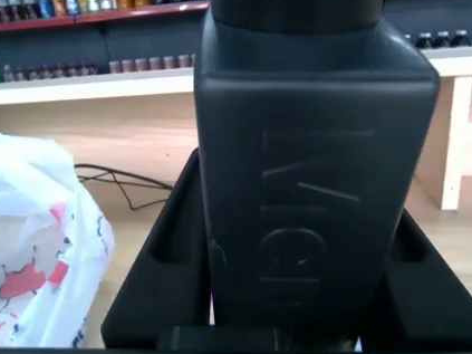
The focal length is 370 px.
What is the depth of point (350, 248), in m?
0.07
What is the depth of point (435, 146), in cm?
43.6
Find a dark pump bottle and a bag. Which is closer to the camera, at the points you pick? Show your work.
Dark pump bottle: at (316, 85), depth ≈ 5.2 cm
Bag: at (19, 225), depth ≈ 37.6 cm
Depths: 5.2 < 37.6
Answer: dark pump bottle
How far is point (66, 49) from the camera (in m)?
1.92
